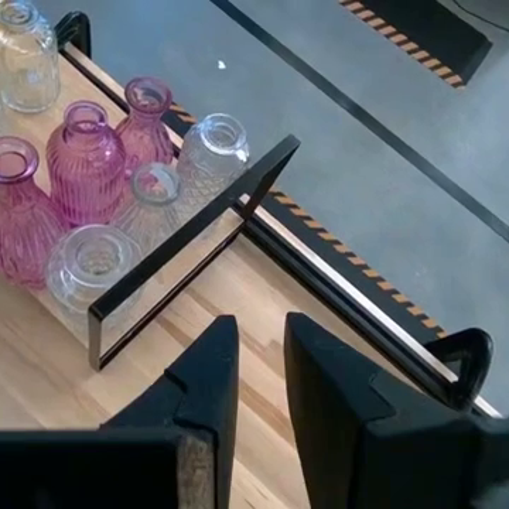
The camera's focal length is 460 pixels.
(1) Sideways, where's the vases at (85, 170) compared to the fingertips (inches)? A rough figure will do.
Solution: 4 in left
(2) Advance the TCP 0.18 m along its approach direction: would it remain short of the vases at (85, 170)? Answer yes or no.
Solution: yes
